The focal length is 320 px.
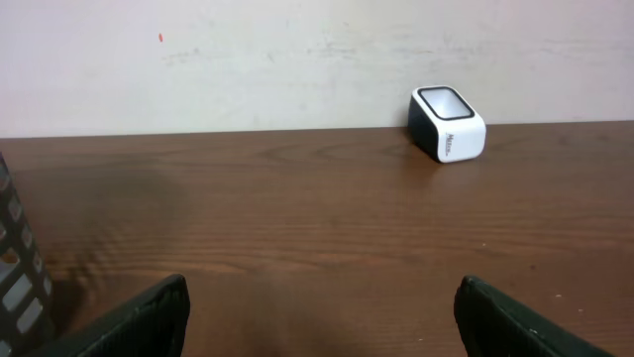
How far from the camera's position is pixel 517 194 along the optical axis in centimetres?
43.0

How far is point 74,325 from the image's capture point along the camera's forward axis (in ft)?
0.866

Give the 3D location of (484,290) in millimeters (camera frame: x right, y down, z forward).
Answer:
(42, 28, 80)

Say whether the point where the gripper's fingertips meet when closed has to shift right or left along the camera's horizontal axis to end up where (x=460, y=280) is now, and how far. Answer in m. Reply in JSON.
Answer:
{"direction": "right", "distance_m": 0.136}

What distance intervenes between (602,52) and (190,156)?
754 mm

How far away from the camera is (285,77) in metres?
0.565

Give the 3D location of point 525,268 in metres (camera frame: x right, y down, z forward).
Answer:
(0.206, 0.089, 0.319)

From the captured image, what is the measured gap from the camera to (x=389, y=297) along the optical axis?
0.291 metres

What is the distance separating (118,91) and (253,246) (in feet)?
1.365

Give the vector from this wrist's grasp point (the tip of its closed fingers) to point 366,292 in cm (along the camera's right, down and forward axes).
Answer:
(4.4, 7.0, 20.0)

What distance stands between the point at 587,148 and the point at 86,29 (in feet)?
2.800

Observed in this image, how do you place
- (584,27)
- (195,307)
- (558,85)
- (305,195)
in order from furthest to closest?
(558,85), (584,27), (305,195), (195,307)

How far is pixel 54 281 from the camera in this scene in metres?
0.305

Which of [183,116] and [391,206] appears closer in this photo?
[391,206]

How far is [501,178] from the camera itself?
1.526 feet

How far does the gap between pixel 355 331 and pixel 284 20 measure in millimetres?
468

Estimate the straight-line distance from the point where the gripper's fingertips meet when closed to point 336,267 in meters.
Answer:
0.233

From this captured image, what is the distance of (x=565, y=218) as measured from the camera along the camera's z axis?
0.387 m

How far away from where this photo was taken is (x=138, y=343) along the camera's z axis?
72 mm

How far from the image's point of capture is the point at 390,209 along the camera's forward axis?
40.2 cm

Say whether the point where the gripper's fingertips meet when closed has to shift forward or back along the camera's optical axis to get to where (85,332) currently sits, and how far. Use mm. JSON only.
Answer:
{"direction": "back", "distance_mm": 34}

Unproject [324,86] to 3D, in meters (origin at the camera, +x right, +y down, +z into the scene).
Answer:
(0.009, -0.165, 0.577)

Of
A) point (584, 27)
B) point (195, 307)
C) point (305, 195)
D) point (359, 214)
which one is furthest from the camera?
point (584, 27)

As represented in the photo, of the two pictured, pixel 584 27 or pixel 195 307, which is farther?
pixel 584 27

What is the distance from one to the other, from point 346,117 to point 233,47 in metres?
0.232

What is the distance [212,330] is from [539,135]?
635 mm

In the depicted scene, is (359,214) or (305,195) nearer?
(359,214)
